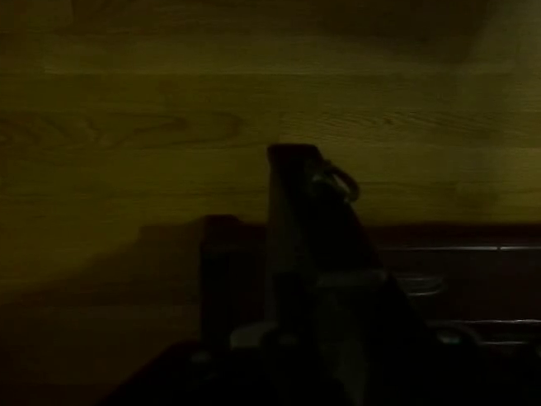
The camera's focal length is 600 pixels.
Query: Which of the surface at (x=25, y=371) and the surface at (x=280, y=5) is at the front, depth-wise? Return JSON.
Result: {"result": "surface at (x=280, y=5)"}
Query: depth of the surface at (x=529, y=86)
Measure in centimeters. Round it. Return JSON.
Result: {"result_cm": 97}
Query: I want to know how far the surface at (x=435, y=87) is from the surface at (x=280, y=5). Measure in centimeters. Round it. Return JSON.
Result: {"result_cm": 27}
Query: Would you say the surface at (x=435, y=87) sits under 72 cm away from the camera? Return JSON.
Result: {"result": false}
Query: how far is it the surface at (x=451, y=118) to the surface at (x=529, y=86)
Measure in centimeters. Round it. Return JSON.
Result: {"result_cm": 12}
Query: So how far away from us is the surface at (x=451, y=118) in this picture (centimeters)? Round it. Return JSON.
Result: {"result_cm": 97}
